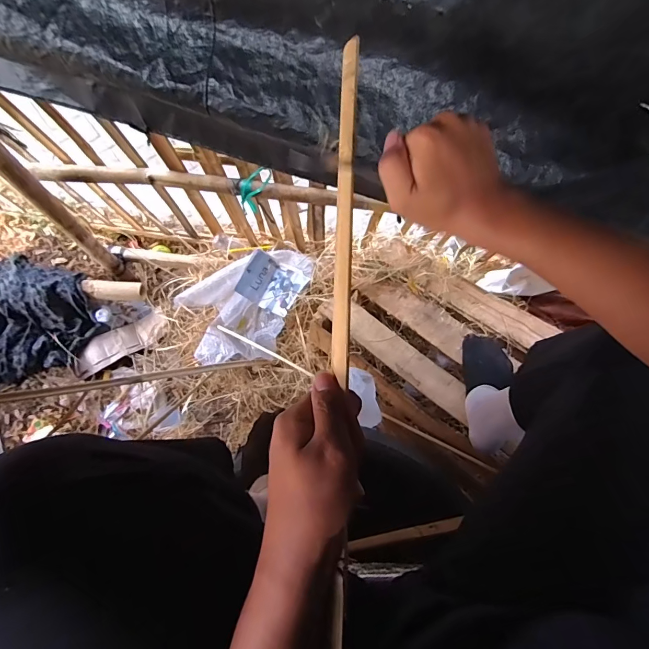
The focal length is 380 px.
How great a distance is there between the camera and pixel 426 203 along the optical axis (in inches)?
12.12

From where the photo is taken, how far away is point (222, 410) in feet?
3.566

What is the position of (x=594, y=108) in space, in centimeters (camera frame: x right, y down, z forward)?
(29.7, -23.7, 42.0)

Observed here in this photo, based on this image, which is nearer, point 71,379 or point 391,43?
point 391,43

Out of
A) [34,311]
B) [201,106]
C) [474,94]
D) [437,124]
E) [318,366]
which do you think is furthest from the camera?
[34,311]

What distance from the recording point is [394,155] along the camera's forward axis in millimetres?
300

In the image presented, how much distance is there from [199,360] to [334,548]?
93.1 cm

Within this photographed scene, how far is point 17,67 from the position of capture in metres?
0.628

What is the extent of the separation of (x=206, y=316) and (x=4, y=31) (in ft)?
2.416

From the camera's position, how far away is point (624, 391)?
36.3cm

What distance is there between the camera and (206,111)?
1.768 feet

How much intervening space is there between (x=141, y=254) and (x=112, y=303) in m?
0.181

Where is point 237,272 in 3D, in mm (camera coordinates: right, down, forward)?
(-264, -158, 1162)

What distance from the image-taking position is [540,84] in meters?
0.419

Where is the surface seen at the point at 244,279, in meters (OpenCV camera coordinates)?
(-0.230, -0.130, 1.098)

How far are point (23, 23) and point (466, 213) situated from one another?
2.067 feet

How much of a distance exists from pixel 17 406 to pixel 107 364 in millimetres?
279

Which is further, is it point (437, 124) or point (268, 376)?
point (268, 376)

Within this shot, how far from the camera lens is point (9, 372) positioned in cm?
111.2

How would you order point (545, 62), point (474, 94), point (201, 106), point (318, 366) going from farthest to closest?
point (318, 366) → point (201, 106) → point (474, 94) → point (545, 62)

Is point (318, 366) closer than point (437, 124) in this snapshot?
No

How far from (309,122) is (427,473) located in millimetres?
614

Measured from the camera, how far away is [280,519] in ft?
0.780
